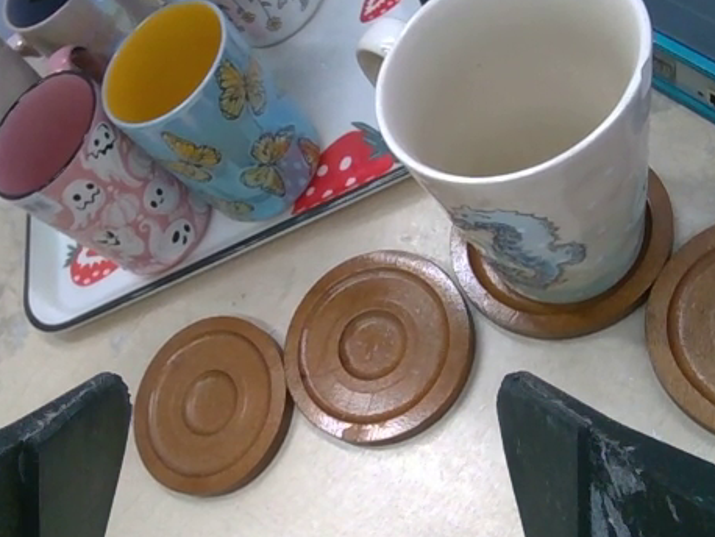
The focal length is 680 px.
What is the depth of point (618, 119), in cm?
20.6
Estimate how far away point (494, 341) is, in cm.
35.1
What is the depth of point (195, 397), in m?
0.418
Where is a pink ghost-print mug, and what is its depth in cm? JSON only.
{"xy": [75, 175], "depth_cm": 37.5}
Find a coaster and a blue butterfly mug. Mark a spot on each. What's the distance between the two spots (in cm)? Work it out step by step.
Coaster: at (378, 342), depth ≈ 37.3 cm
Blue butterfly mug: at (199, 105), depth ≈ 34.7 cm
Difference across the image ≈ 15.4 cm
Depth difference = 37.3 − 34.7 = 2.6 cm
Straight-line distance = √(difference across the image² + depth difference²) = √(15.4² + 2.6²) = 15.6 cm
